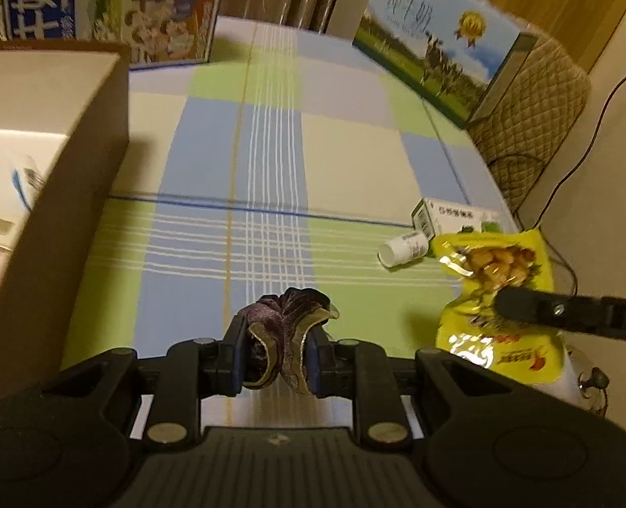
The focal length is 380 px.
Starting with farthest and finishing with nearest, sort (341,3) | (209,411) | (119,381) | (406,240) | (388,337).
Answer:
1. (341,3)
2. (406,240)
3. (388,337)
4. (209,411)
5. (119,381)

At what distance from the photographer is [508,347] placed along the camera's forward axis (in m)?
0.194

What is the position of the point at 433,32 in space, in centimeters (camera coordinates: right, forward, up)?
(20.7, 52.0, 35.9)

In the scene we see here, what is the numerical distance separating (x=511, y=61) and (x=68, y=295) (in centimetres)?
64.4

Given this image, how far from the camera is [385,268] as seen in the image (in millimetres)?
362

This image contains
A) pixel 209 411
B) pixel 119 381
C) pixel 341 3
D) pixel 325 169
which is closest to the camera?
pixel 119 381

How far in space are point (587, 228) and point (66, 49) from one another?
1070mm

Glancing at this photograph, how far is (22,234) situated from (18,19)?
33.7 centimetres

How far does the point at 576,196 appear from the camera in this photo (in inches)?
31.78

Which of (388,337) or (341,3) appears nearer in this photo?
(388,337)

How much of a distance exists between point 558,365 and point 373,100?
0.473 m

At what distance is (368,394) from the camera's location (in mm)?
77

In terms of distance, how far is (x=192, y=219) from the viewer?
1.067ft

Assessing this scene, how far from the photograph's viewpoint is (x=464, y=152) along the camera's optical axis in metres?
0.541

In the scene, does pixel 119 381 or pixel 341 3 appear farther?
pixel 341 3

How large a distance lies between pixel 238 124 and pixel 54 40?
0.757ft

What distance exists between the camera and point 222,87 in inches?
17.69

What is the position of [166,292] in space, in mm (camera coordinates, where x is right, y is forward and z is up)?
(-114, 279, -31)

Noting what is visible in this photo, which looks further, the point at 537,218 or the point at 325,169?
the point at 537,218

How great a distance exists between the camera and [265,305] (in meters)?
0.154

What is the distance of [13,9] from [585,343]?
121.4 centimetres

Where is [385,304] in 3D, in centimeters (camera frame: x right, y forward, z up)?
(6.6, 33.8, -4.6)

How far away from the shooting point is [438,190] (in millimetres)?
460
